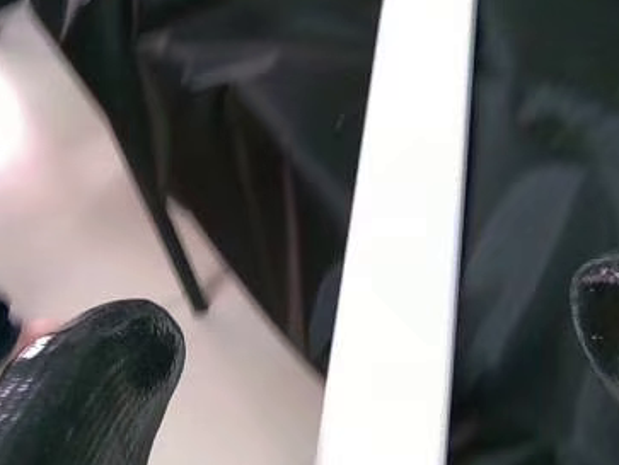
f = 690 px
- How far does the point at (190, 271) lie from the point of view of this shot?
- 907 mm
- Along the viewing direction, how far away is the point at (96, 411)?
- 73 mm
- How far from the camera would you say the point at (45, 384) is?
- 72 mm
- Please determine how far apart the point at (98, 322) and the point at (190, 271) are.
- 833 mm
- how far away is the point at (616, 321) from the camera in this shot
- 91 mm
